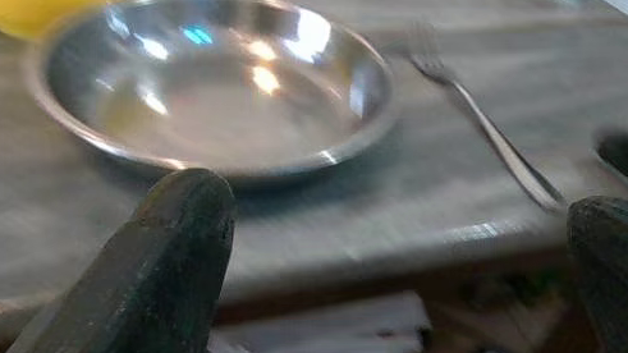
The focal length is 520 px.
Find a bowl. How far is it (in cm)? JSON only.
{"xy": [215, 79], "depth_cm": 27.2}
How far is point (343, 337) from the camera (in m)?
0.721
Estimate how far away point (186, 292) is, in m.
0.076
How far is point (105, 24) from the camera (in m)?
0.250
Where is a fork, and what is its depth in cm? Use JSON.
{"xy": [484, 125], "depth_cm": 29.6}
